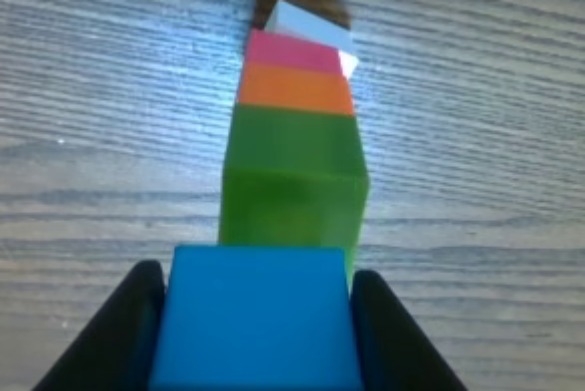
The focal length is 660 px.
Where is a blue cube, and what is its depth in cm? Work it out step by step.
Location: (253, 375)
Endpoints: (157, 350), (355, 350)
Size in the image = 355 - 157 = 198 px
Physical size ≈ 2.3 cm
Depth = focal length * physical size / size in the image = 660 * 2.3 / 198 = 7.7 cm
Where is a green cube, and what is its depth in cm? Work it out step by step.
Location: (293, 183)
Endpoints: (225, 171), (368, 191)
Size in the image = sqrt((368 - 225)^2 + (191 - 171)^2) = 144 px
Physical size ≈ 2.6 cm
Depth = focal length * physical size / size in the image = 660 * 2.6 / 144 = 11.9 cm
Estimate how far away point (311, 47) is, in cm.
17.9
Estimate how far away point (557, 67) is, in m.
0.214
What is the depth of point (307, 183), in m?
0.116
